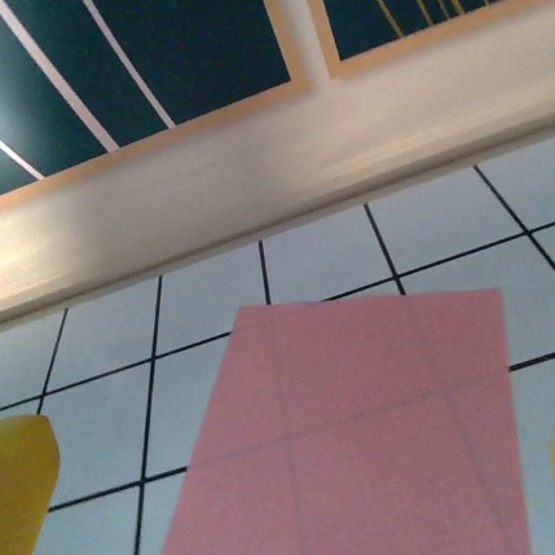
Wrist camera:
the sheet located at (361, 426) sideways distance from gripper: right: 41 millimeters
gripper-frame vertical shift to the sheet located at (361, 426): down: 159 millimeters
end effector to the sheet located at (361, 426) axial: 159 millimeters
